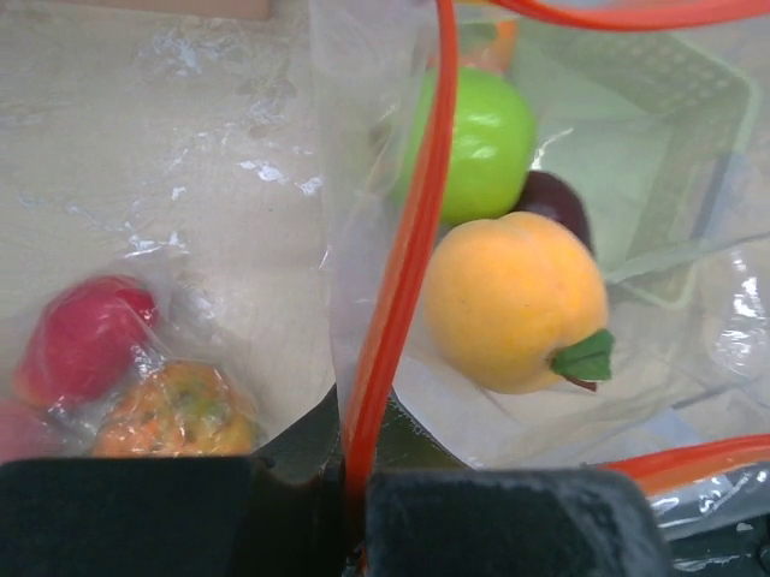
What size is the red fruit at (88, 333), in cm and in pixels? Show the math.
True size ≈ 9.3 cm
Edges: (45, 407), (123, 276)
Size in the image = √((123 - 45)² + (407 - 276)²) = 152 px
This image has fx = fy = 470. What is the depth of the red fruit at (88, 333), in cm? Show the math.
Distance = focal length × true size / size in the image = 470 × 9.3 / 152 = 28.8 cm
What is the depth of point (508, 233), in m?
0.19
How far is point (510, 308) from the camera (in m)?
0.17
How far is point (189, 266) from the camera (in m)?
0.37
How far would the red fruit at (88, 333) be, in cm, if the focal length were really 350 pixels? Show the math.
Distance = focal length × true size / size in the image = 350 × 9.3 / 152 = 21.4 cm
